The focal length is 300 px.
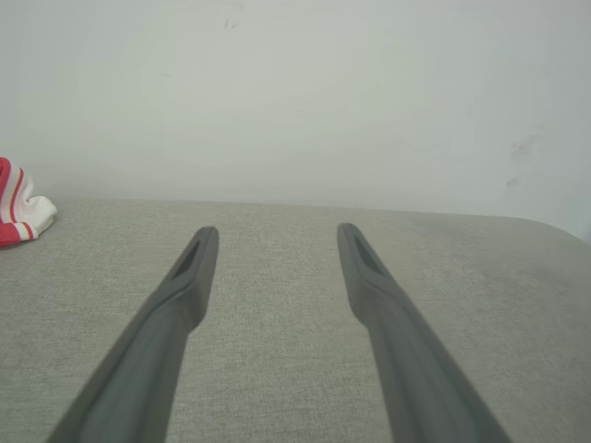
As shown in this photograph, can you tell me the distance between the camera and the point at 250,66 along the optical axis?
1.732 ft

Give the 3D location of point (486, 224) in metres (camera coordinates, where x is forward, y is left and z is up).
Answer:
(0.540, -0.342, -0.005)

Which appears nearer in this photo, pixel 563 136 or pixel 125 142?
pixel 125 142

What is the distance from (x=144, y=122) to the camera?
0.534 meters

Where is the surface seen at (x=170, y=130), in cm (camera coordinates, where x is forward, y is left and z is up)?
(55.1, 23.1, 16.8)

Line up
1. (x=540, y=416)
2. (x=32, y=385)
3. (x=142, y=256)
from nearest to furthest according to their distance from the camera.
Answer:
(x=32, y=385) < (x=540, y=416) < (x=142, y=256)

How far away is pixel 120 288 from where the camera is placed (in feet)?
0.870

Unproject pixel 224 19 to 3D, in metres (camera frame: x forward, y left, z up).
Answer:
(0.486, 0.118, 0.336)

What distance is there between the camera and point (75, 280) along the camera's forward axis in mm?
264

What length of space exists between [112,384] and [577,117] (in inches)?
41.73

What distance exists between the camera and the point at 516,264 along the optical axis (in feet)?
1.348

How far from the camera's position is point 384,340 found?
2.67 inches

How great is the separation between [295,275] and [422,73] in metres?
0.525

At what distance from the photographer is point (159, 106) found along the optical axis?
0.528m

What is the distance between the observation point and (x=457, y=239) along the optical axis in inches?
17.76

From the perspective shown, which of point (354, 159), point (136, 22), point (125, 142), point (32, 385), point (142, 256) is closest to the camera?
point (32, 385)

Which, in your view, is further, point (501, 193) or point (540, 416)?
point (501, 193)

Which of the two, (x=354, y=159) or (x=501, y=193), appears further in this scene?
(x=501, y=193)

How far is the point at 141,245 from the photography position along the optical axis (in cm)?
32.6

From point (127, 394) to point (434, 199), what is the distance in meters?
0.800

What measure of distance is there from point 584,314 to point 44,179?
84.8 cm

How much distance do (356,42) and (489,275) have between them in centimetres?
45.4

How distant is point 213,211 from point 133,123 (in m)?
0.260
